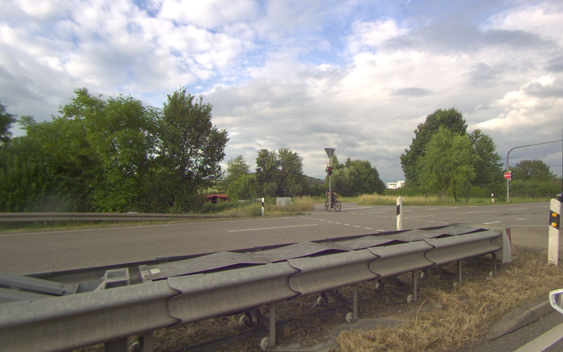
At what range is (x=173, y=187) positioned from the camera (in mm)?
16806

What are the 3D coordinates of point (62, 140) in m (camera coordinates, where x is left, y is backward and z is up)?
(11.91, -15.57, 1.97)

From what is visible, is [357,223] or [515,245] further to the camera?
[357,223]

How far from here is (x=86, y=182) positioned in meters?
14.9

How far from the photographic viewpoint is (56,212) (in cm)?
1153

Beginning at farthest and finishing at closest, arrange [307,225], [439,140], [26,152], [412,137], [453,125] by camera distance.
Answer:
[412,137] → [453,125] → [439,140] → [26,152] → [307,225]

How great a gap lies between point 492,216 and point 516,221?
2328 millimetres

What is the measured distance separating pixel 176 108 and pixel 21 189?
25.9ft

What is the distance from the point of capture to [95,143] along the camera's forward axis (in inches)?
592

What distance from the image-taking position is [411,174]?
40.3 metres

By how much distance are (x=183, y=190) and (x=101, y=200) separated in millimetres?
4066

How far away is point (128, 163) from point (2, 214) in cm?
539

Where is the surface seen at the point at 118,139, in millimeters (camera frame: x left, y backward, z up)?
(7985, -13978, 1802)

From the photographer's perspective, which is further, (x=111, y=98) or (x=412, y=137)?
(x=412, y=137)

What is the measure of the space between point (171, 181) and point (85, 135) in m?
4.73

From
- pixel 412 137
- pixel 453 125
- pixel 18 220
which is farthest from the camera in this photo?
pixel 412 137

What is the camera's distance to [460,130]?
3920 cm

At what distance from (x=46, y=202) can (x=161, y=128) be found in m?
6.22

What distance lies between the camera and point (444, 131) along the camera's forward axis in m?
37.4

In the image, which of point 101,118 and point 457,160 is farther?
point 457,160

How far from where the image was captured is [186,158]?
1727 cm

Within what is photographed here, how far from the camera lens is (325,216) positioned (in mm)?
14435

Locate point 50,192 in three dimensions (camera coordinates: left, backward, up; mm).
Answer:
(11315, -13998, -659)
